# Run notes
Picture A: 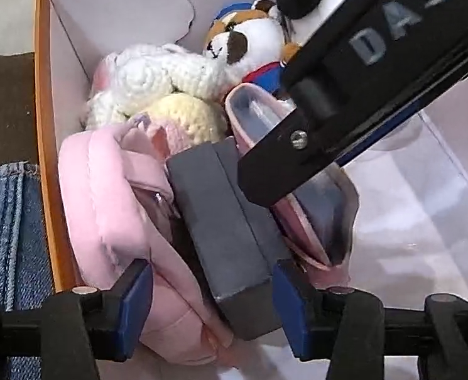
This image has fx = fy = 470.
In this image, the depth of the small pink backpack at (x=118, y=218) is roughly 15.1 cm.
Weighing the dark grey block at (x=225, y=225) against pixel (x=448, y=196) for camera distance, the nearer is the dark grey block at (x=225, y=225).
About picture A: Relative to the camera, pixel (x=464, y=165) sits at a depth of 27.1 cm.
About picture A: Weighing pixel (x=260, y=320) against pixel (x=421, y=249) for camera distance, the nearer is pixel (x=260, y=320).
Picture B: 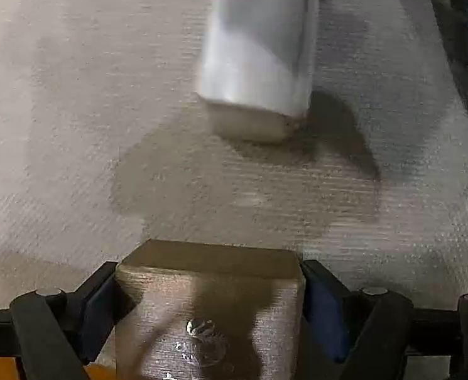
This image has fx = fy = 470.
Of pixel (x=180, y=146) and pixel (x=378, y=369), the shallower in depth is pixel (x=378, y=369).
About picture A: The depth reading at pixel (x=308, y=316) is 10.2 cm.
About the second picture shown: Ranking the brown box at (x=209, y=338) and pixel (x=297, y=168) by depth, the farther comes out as pixel (x=297, y=168).
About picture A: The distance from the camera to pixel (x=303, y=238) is 17.4 cm.
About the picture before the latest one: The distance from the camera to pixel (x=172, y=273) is 16.8 cm.
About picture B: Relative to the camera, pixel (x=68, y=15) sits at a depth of 18.4 cm.
